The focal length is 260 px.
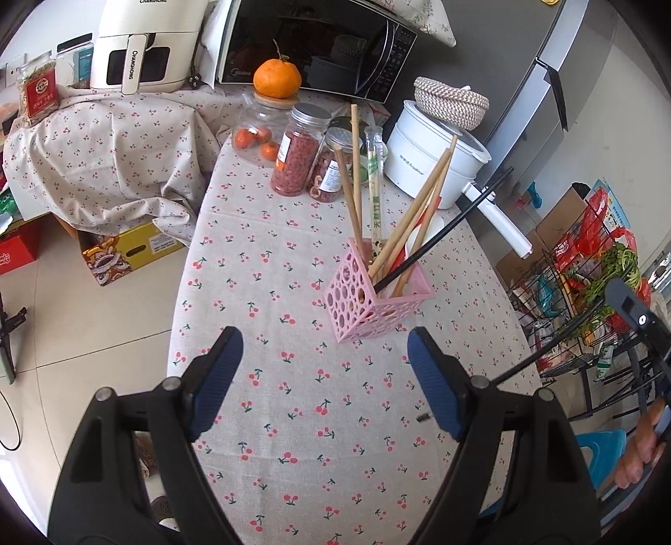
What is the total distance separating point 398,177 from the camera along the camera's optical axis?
520 millimetres

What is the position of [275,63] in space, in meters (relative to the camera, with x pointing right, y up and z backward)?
(-0.078, 0.324, -0.320)

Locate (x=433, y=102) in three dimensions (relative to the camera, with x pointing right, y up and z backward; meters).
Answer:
(0.224, 0.330, -0.419)

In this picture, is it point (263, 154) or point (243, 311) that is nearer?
point (243, 311)

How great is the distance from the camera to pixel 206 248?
302 mm

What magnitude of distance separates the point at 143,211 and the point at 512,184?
3.998 ft

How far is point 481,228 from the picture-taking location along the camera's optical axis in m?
1.079

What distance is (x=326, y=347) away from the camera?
0.278 meters

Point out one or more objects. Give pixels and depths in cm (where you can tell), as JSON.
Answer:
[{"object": "printed paper sleeve", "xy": [374, 201], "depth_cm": 23.9}, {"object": "tiled floor", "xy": [84, 319]}, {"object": "pink perforated holder", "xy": [369, 302], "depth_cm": 22.4}]

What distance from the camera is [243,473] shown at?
0.166m

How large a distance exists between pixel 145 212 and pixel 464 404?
0.622 meters

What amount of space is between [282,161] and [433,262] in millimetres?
309

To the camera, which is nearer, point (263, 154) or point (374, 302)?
point (374, 302)

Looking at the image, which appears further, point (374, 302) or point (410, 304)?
point (410, 304)

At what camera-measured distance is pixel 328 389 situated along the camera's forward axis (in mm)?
248

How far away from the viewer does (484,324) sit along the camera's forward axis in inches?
15.10

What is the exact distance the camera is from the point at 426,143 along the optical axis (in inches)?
17.24

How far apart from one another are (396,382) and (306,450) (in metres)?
0.132
